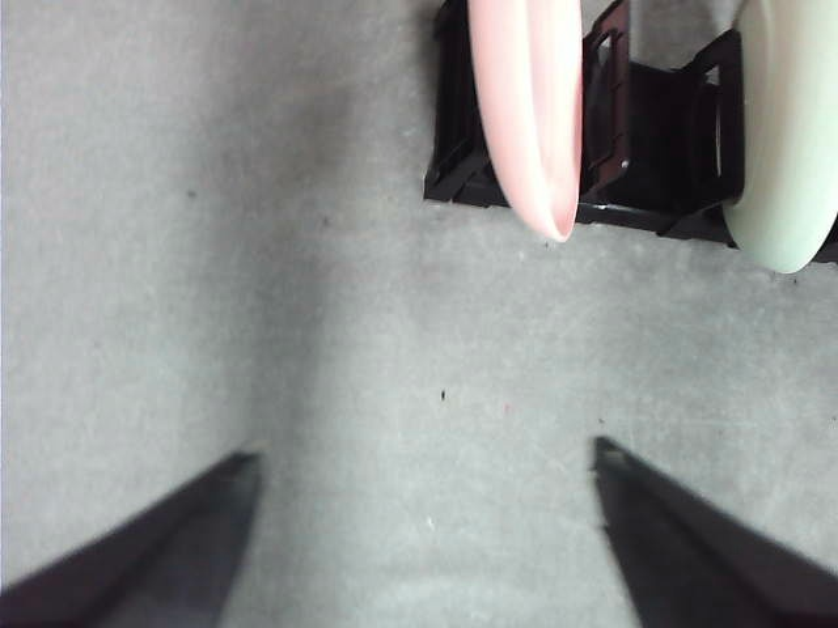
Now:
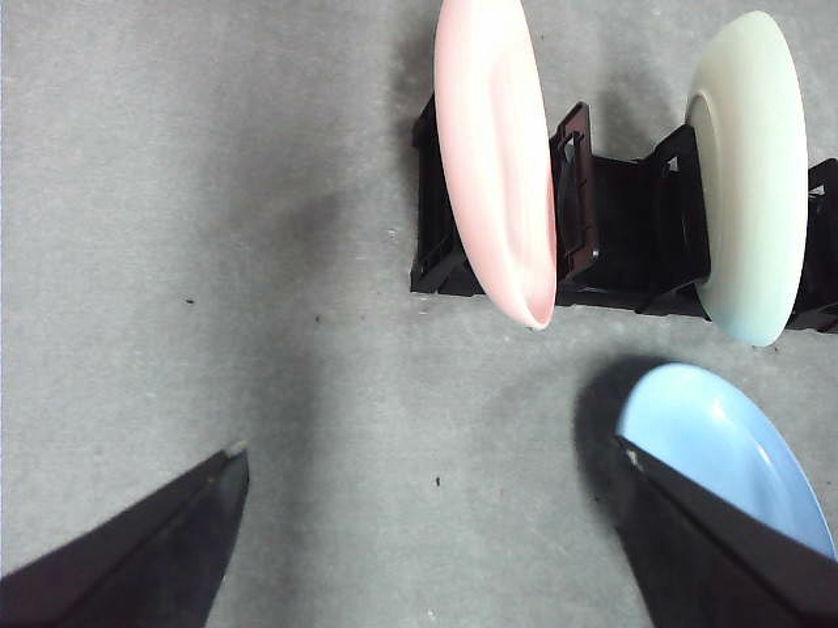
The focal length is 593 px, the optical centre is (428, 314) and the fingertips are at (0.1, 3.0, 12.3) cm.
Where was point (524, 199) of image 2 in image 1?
[553, 99]
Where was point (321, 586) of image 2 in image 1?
[322, 490]
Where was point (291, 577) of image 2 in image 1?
[293, 480]
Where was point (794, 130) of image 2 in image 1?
out of view
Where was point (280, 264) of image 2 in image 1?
[287, 161]
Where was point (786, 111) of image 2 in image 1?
out of view
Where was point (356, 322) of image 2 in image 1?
[366, 228]
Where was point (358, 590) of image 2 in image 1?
[359, 496]
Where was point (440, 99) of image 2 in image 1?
out of view
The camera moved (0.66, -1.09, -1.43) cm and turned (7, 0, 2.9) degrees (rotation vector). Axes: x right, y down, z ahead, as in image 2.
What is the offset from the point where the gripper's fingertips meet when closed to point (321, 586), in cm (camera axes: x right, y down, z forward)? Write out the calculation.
In image 1: (322, 490)
Lens distortion: small
With the camera's turn undone = (322, 490) rotated by (-7, 0, -2.9) degrees = (328, 578)
Disparity in y = 578 − 586 = -8 px, too small to triangulate
Depth ≈ 32.8 cm
Right of the camera = (x − centre x) × depth / focal length = (321 − 428) × 32.8 / 593 = -5.9 cm
Down from the camera = (y − centre y) × depth / focal length = (586 − 314) × 32.8 / 593 = 15.0 cm
From the fingertips = (right, down, depth) − fingertips = (-5.9, 15.0, 32.8) − (0.1, 3.0, 12.3) = (-6.0, 12.0, 20.5) cm
Between the fingers? no
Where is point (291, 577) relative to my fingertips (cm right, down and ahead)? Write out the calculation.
In image 1: (293, 480)
Lens distortion: small, but the shift is too small to rely on once the turn is undone
Depth ≈ 32.5 cm
Right of the camera = (x − centre x) × depth / focal length = (291 − 428) × 32.5 / 593 = -7.5 cm
Down from the camera = (y − centre y) × depth / focal length = (577 − 314) × 32.5 / 593 = 14.4 cm
From the fingertips = (right, down, depth) − fingertips = (-7.5, 14.4, 32.5) − (0.1, 3.0, 12.3) = (-7.6, 11.4, 20.2) cm
Between the fingers? no
